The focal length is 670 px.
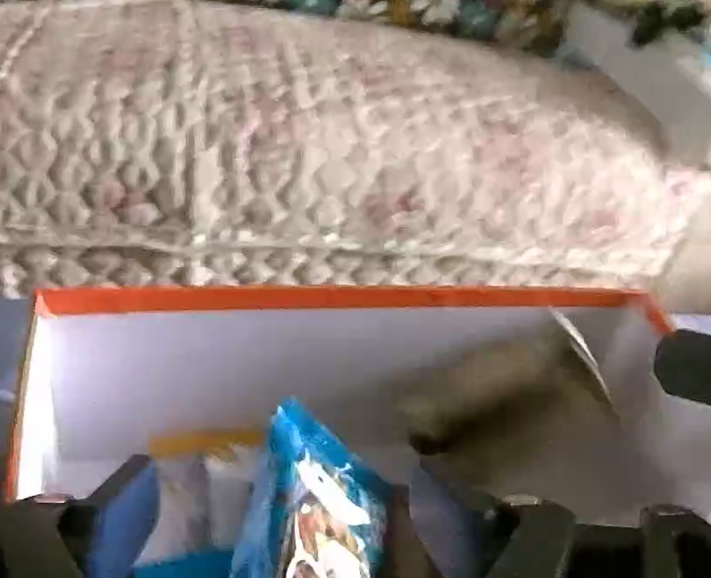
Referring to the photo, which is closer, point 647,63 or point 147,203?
point 147,203

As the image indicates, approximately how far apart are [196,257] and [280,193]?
11.8 centimetres

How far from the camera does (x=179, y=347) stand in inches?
10.19

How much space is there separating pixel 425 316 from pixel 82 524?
8.27 inches

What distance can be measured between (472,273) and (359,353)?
23.54 inches

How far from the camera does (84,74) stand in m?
0.70

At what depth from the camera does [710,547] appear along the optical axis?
0.266 feet

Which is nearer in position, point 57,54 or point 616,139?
point 57,54

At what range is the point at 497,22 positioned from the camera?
1.19 m

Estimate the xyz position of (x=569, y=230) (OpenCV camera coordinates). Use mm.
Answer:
(291, -81, 874)

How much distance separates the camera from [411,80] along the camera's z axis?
0.87m

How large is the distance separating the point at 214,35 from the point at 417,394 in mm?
735

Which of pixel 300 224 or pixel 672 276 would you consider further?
pixel 672 276

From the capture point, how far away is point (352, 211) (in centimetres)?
76.6

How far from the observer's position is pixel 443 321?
0.29 metres

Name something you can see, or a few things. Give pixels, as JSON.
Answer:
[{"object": "blue cookie packet", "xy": [307, 540]}]

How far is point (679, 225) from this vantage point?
0.95m

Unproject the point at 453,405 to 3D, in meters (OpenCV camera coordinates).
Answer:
(0.047, 0.055, 0.313)
